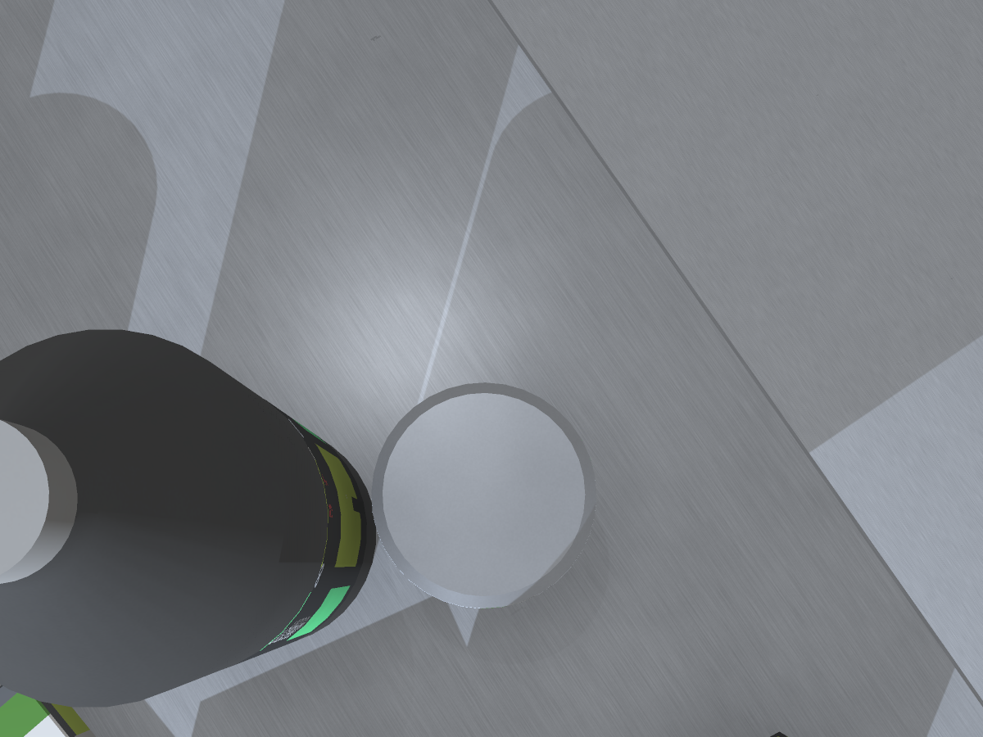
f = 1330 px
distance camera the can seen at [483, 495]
The camera sees the can seen at [483, 495] at a depth of 17.0 inches.
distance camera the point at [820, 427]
The camera sees the point at [820, 427] at a depth of 58.7 inches.
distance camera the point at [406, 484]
The camera sees the point at [406, 484] at a depth of 17.0 inches.
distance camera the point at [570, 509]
The camera sees the point at [570, 509] at a depth of 17.0 inches.
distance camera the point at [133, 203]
The camera sees the point at [133, 203] at a depth of 22.1 inches.
